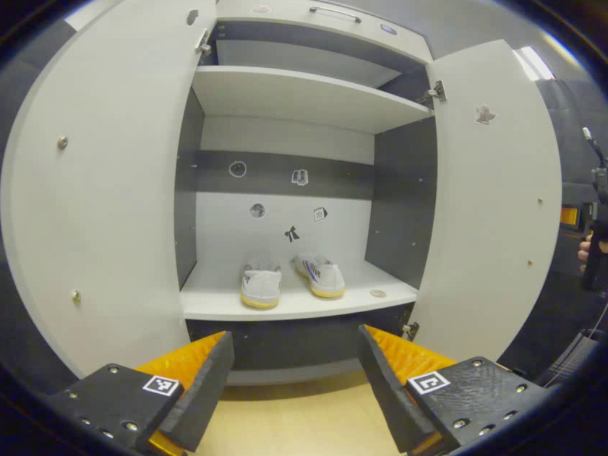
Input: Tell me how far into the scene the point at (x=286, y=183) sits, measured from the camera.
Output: Approximately 669 mm.
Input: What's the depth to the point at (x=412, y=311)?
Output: It's roughly 506 mm from the lens.
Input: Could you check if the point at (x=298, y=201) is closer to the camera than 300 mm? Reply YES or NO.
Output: NO
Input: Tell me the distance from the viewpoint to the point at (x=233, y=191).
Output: The point at (x=233, y=191) sits about 631 mm away.
